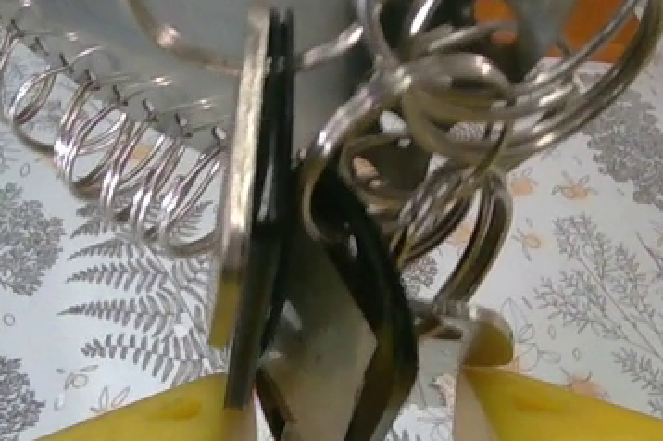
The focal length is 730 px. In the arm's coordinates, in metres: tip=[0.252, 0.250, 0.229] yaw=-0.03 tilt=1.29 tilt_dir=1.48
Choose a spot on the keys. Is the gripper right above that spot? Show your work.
Keys: at (334, 354)
Going straight down, the gripper lands at: (357, 404)
Error right in the image ≈ -0.007 m
Error up in the image ≈ -0.006 m, ignoring height (the point only appears above the landing spot because of the viewpoint)
Image right, in the arm's axes = (cos(yaw), sin(yaw)) = (cos(-0.03), sin(-0.03)) = (1.000, -0.030)
Image up, in the arm's axes = (-sin(yaw), cos(yaw)) = (0.030, 1.000)
Move = error right × image right + error up × image up = -0.007 × (1.000, -0.030) + (-0.006) × (0.030, 1.000) = (-0.007, -0.006) m
Target = tip + move = (0.252, 0.250) + (-0.007, -0.006) = (0.245, 0.244) m
Length of the move = √((-0.007)² + (-0.006)²) = 0.009 m
Lined up (within 0.02 m)? 0.009 < 0.02, so yes
